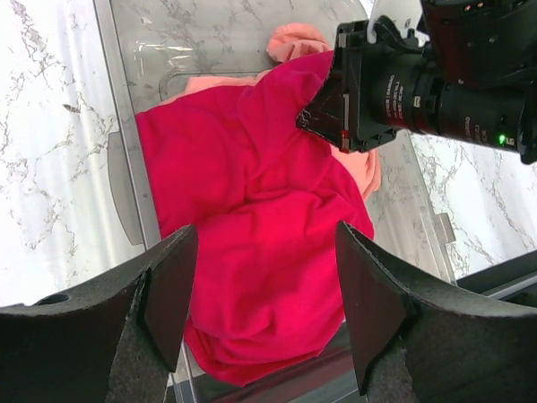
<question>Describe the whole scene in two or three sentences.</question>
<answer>A black robotic gripper holds one end of a bright red cloth that hangs partly over the edge of a clear bin. A peach-pink cloth lies in the bin beneath it, and the bin rests on a white, marble-patterned surface. The dark jaws of the gripper carrying the camera frame the bottom of the view.</answer>
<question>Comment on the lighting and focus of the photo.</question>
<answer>The scene is brightly lit and mostly in clear focus.</answer>
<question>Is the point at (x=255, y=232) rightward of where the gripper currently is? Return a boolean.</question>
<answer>False</answer>
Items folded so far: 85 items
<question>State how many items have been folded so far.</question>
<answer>85 items</answer>
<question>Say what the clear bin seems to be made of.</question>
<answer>Transparent plastic</answer>
